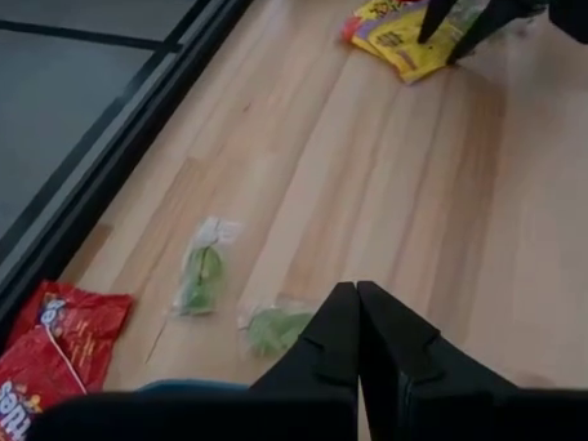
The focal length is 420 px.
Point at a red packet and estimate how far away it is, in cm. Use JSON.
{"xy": [31, 379], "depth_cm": 23.9}
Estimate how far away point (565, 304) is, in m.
0.24
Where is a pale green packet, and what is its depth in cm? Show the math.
Position in the image: (218, 231)
Edge pixels: (190, 313), (220, 219)
Apparent size = √((220 − 190)² + (313 − 219)²) = 99 px
Actual size ≈ 6.8 cm
Distance = focal length × actual size ÷ apparent size = 420 × 6.8 ÷ 99 = 28.8 cm
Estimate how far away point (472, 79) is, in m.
0.35
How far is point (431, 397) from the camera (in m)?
0.06
